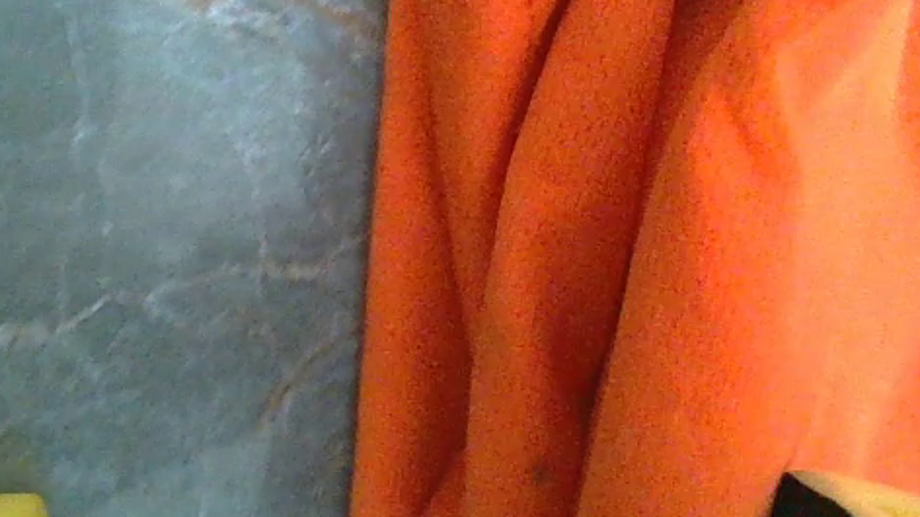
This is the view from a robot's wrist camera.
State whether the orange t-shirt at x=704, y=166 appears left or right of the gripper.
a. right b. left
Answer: a
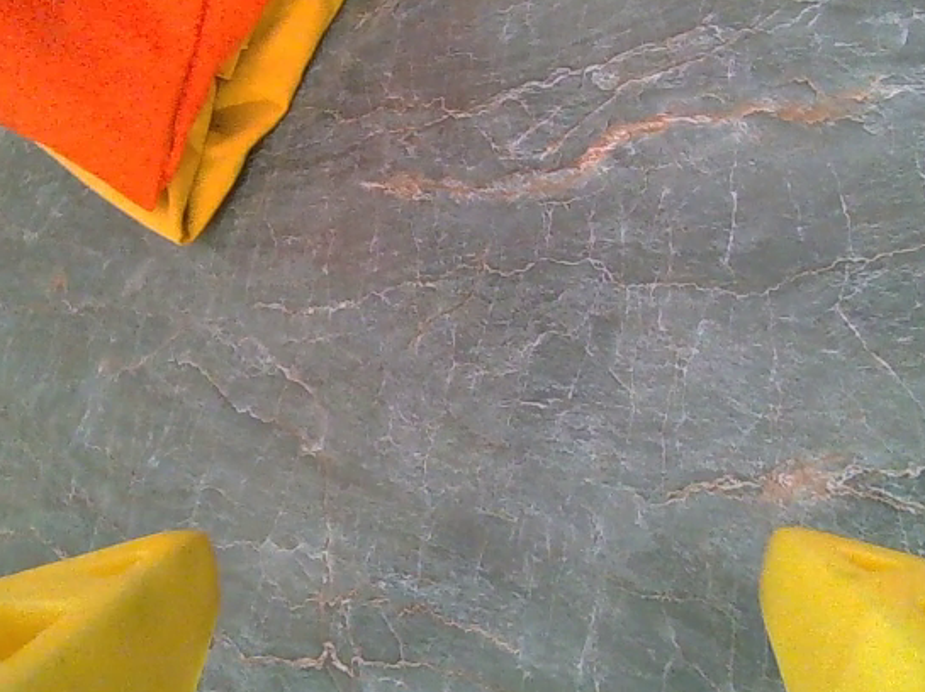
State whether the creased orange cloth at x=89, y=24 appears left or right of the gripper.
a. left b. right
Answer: a
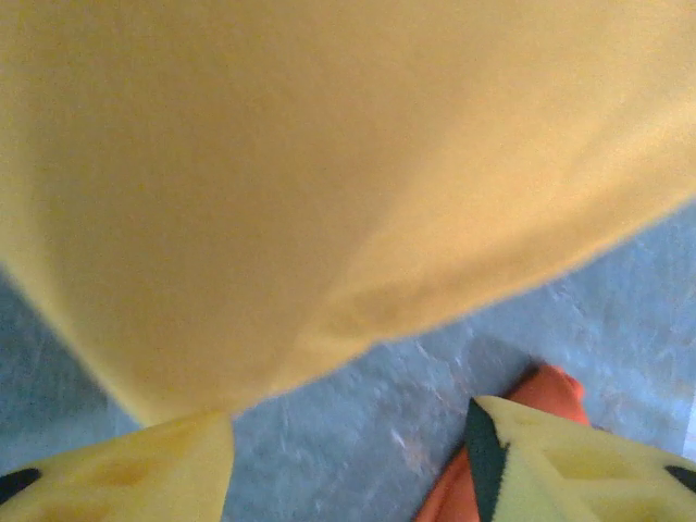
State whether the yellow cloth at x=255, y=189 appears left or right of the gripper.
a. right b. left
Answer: b
